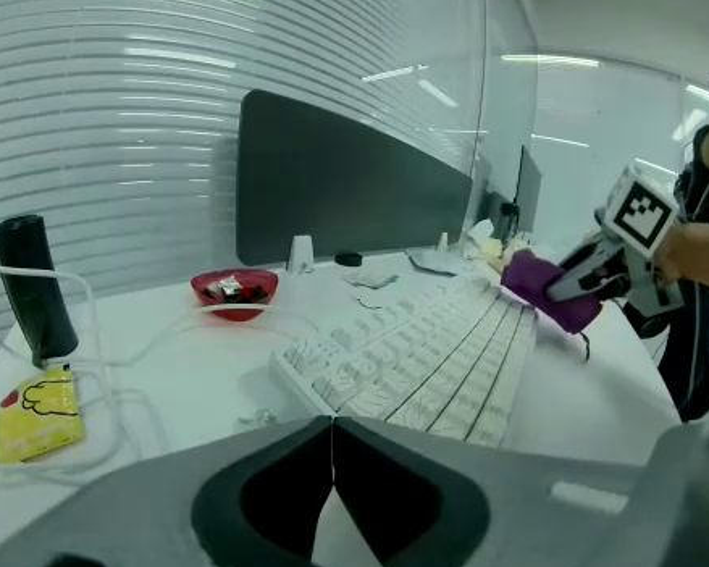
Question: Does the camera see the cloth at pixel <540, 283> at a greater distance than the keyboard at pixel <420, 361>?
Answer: yes

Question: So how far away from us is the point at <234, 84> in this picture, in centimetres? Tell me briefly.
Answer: The point at <234, 84> is at a depth of 27.7 cm.

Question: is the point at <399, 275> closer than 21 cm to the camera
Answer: no

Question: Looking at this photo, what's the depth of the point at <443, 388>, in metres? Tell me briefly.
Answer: In this image, the depth of the point at <443, 388> is roughly 0.138 m.

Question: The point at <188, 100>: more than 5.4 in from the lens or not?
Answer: yes

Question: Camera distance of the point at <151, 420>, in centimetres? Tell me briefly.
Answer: The estimated depth of the point at <151, 420> from the camera is 11.0 cm.

